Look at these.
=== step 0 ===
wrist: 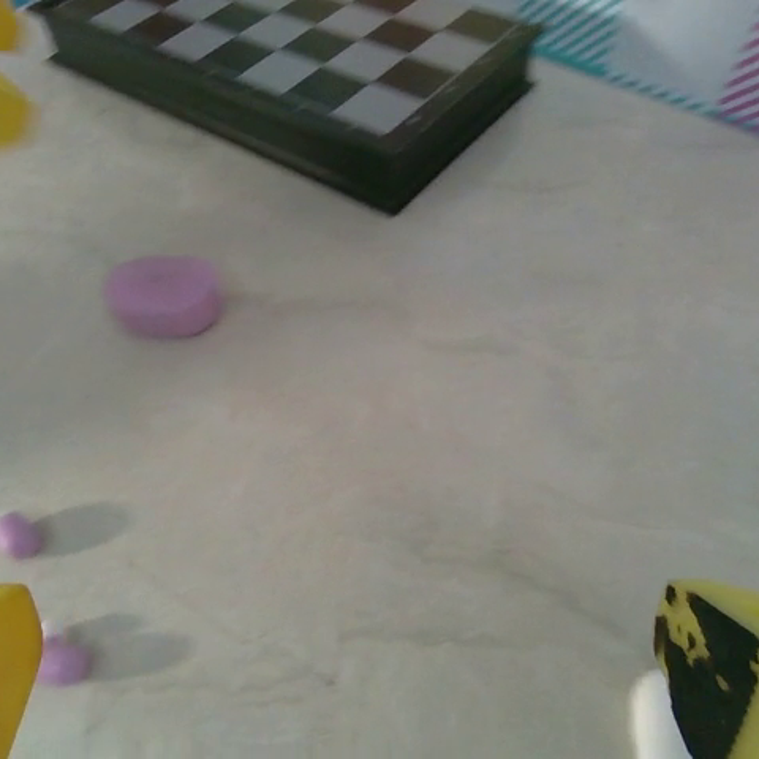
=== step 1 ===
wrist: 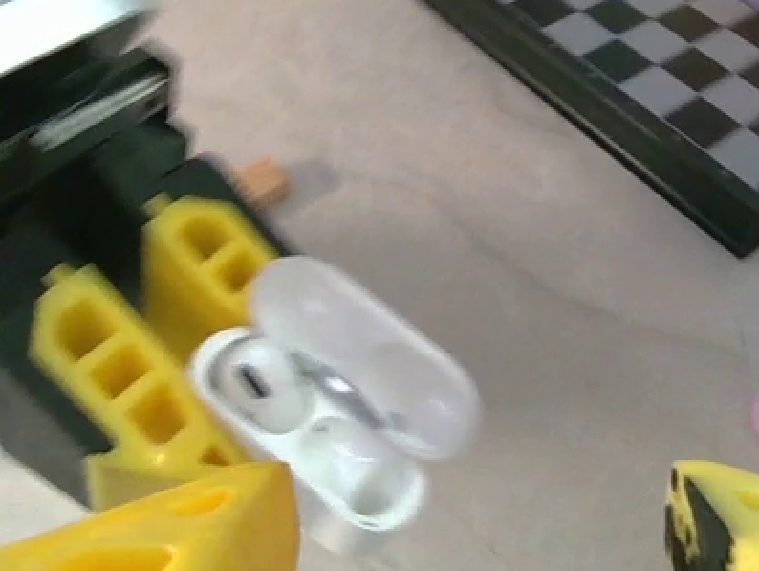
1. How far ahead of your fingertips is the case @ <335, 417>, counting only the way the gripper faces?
Roughly 6.3 cm ahead of the tips.
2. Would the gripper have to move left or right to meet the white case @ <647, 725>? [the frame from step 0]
I'm going with right.
